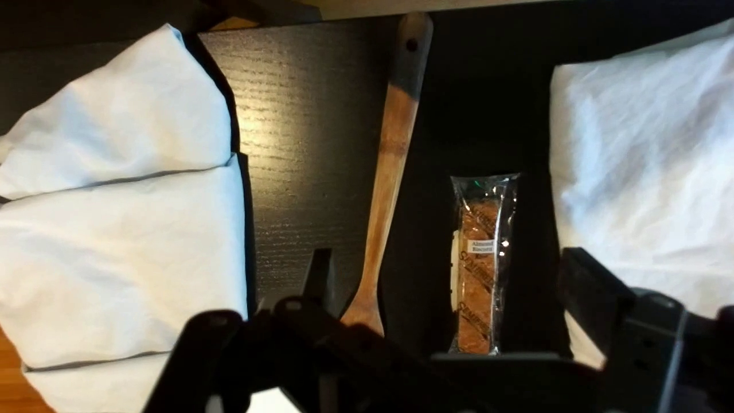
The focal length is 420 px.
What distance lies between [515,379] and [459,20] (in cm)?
24.0

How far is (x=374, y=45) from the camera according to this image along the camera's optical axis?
277mm

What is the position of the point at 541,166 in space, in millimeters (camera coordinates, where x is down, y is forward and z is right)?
(-31, 295, 121)

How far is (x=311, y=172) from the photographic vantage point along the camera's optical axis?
0.308 metres

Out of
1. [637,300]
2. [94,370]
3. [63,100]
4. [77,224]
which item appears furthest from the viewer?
[94,370]

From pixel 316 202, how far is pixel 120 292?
165 mm

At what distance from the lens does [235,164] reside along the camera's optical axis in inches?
11.70

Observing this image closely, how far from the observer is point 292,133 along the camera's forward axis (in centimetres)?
29.8

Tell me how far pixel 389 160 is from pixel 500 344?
7.07 inches

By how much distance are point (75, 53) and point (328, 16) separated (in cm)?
17.3

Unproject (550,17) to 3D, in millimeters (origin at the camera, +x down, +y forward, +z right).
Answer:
(-121, 266, 114)

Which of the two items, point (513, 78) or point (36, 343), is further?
point (36, 343)

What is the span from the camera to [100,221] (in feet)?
0.972

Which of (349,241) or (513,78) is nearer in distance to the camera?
(513,78)

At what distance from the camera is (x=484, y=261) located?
305mm

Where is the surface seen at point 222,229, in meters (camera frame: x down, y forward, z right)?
(0.014, 0.302, -0.106)

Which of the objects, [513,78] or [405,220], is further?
[405,220]

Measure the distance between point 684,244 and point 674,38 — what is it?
0.468 feet

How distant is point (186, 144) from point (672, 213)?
1.110ft

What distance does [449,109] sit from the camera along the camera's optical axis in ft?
0.941

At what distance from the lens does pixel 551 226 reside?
311mm

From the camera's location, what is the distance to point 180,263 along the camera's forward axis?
1.015 feet

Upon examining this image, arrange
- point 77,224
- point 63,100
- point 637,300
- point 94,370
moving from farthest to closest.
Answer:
point 94,370, point 77,224, point 63,100, point 637,300
